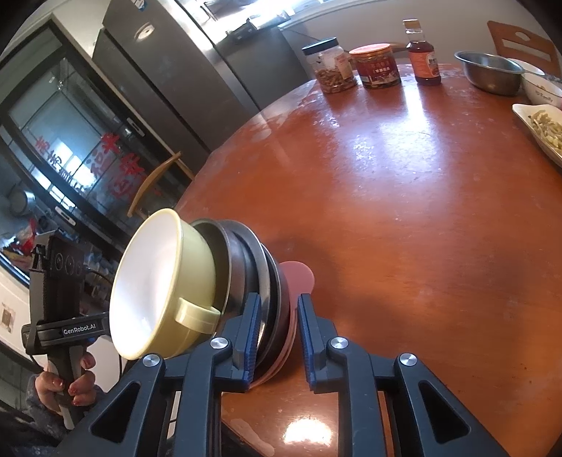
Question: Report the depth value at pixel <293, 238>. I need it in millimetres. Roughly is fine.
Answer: 255

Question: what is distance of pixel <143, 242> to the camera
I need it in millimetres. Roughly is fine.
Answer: 153

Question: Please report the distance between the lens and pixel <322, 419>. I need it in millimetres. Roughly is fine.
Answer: 124

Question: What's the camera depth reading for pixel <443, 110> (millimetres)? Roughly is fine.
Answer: 261

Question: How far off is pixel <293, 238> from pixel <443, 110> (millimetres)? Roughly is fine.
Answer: 329

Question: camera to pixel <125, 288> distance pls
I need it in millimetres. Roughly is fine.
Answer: 139

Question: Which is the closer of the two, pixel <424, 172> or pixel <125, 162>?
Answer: pixel <424, 172>

